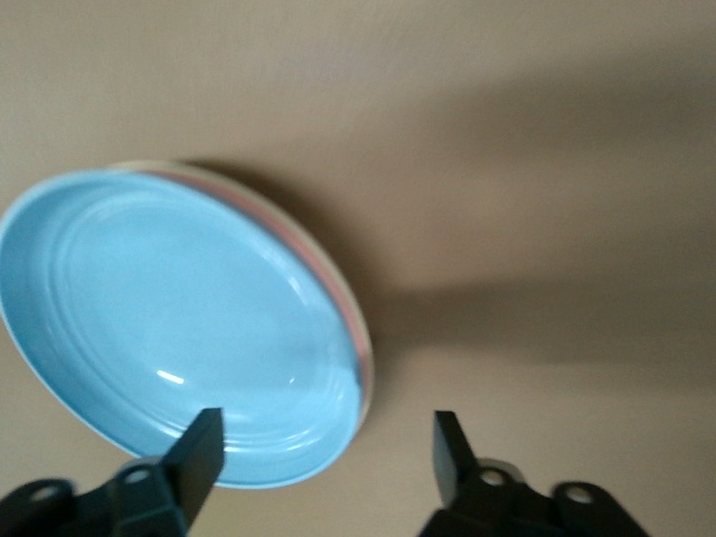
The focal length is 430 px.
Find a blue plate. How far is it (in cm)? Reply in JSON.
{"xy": [167, 323], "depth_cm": 24.8}
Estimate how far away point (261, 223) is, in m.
0.19
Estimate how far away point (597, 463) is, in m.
0.23
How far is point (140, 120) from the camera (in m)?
0.21
